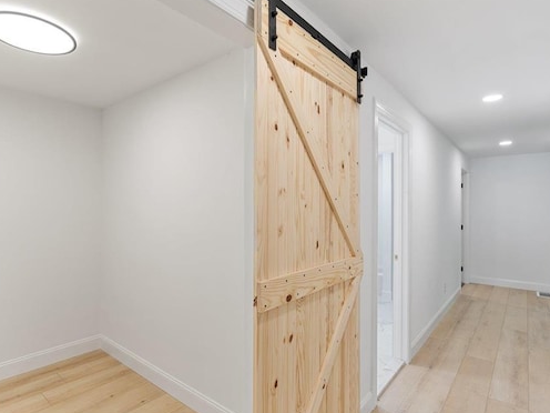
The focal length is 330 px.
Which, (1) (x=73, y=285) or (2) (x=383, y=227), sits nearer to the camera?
(1) (x=73, y=285)

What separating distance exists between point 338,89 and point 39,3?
1.57 metres

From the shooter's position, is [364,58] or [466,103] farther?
[466,103]

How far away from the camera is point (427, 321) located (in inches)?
146

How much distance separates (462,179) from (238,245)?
18.6ft

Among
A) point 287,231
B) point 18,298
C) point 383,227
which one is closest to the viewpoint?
point 287,231

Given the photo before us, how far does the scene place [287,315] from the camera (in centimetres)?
144

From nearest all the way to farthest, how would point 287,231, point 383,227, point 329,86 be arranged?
point 287,231 → point 329,86 → point 383,227

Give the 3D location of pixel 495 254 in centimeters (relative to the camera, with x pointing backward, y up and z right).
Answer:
(-621, -88, 397)

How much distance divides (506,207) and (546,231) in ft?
2.25

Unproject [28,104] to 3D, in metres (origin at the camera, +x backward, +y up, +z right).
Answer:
(-2.82, 0.88, -2.15)

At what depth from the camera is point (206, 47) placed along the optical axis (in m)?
2.10

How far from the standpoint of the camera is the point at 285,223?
4.67 feet

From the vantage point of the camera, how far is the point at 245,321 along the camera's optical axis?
51.0 inches

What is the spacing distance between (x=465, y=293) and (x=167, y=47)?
18.7 feet

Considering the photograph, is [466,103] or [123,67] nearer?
[123,67]

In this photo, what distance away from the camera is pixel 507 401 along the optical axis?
247cm

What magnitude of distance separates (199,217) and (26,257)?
1.72 metres

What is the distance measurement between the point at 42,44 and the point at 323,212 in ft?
6.35

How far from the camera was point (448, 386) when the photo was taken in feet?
8.74

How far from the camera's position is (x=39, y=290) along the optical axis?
2.88m

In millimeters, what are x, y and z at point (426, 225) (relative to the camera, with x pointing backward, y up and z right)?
(-3705, -213, 1638)

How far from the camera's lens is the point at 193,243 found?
2.38 meters
